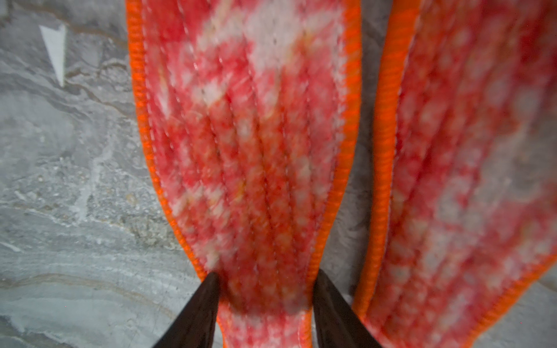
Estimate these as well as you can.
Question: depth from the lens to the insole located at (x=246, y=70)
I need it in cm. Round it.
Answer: 6 centimeters

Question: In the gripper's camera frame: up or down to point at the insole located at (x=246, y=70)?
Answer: Up

